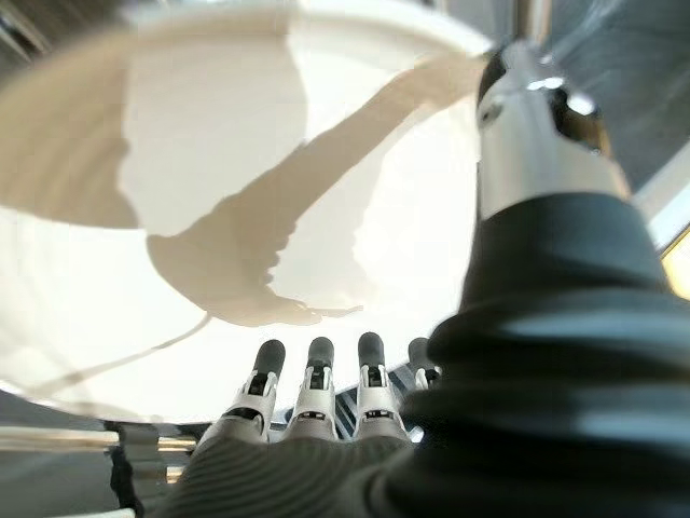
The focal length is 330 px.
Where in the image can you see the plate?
(217, 162)

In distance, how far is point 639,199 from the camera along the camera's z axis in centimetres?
33.4
